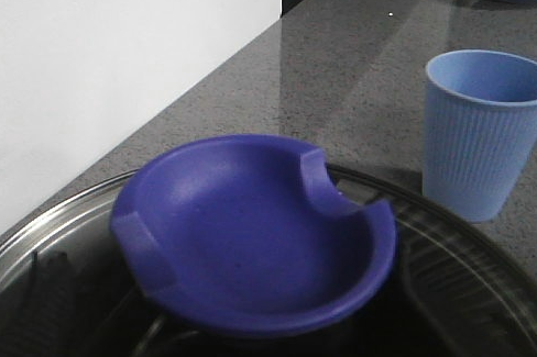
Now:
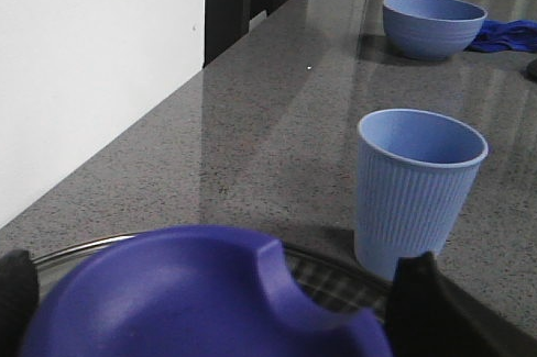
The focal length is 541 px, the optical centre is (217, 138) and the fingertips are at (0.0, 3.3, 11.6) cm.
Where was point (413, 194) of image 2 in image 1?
[478, 133]
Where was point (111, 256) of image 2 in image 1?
[184, 152]
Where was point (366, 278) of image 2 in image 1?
[411, 198]
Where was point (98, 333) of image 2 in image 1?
[171, 205]
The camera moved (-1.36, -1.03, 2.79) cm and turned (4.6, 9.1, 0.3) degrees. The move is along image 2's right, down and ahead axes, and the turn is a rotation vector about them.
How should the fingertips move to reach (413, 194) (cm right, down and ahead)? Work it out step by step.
Same point in image 1: (478, 133)
Lens distortion: small
Corrected for the turn = (478, 133) rotated by (-4.6, -9.1, -0.3) degrees = (379, 175)
Parallax in x = 379 - 413 = -34 px
Pixels from centre = 379 - 217 = 162 px
Depth = (focal length * move right - pixels from centre * move ahead) / parallax = (541 * (-1.36) - 162 * 2.79) / (-34) = (-735.76 - 451.98) / (-34) = -1187.74 / (-34) = 34.9 cm
Right of the camera = (x - centre x) * depth / focal length = (413 - 217) * 34.9 / 541 = 12.6 cm
Down from the camera = (y - centre y) * depth / focal length = (194 - 138) * 34.9 / 541 = 3.6 cm
From the fingertips = (right, down, depth) - fingertips = (12.6, 3.6, 34.9) - (0.0, 3.3, 11.6) = (12.6, 0.3, 23.3) cm
Would closing now pinch that exact spot? no
